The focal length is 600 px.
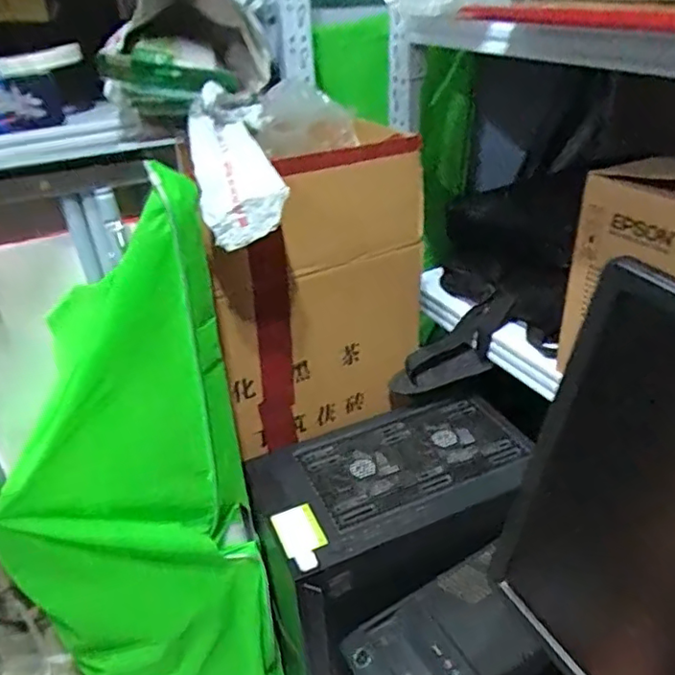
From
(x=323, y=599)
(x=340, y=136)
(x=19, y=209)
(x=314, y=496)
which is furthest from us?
(x=340, y=136)

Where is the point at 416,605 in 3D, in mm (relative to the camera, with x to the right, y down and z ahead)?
(97, 328, 737)

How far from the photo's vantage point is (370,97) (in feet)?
3.442

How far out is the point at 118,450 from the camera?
0.684 m

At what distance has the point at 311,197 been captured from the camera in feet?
2.430

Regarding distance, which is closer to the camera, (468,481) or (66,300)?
(66,300)

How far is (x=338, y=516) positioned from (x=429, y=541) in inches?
4.53

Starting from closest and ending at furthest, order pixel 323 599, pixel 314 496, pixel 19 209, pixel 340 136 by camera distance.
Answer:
pixel 19 209 < pixel 323 599 < pixel 314 496 < pixel 340 136

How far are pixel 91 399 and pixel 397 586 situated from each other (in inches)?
16.73

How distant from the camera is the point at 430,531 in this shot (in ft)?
2.434

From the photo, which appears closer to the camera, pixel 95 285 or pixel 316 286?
pixel 95 285

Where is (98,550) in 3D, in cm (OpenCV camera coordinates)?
(-28.5, 25.4, 71.7)

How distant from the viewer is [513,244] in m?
0.925

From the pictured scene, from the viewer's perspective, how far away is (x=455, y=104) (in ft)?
3.184

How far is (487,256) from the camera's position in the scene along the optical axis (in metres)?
0.960

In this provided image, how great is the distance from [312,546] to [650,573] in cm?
36.0

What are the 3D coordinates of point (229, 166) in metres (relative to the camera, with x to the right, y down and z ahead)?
(-0.117, -0.186, 0.653)

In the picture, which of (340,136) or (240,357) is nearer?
(240,357)

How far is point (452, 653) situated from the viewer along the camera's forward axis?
0.684 meters

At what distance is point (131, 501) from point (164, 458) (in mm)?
66

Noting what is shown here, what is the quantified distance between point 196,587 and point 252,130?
600mm

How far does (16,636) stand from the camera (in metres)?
0.970

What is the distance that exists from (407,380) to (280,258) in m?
0.297
